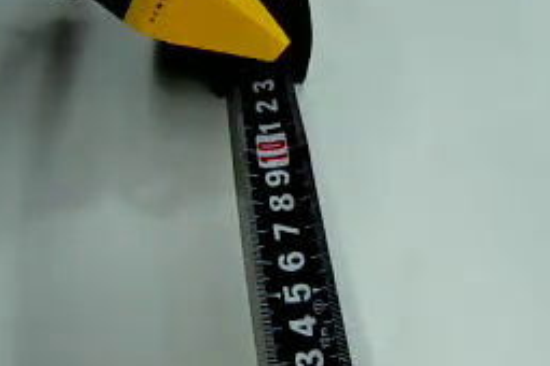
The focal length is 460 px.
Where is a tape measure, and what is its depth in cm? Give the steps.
Location: (298, 328)
Opposite edges: (248, 284), (331, 267)
Size in the image = √((331 - 248)² + (284 - 267)²) = 85 px
Physical size ≈ 2.3 cm
Depth = focal length · physical size / size in the image = 460 · 2.3 / 85 = 12.4 cm
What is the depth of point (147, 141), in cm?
16.2
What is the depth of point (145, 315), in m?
0.14
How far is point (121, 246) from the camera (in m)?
0.15
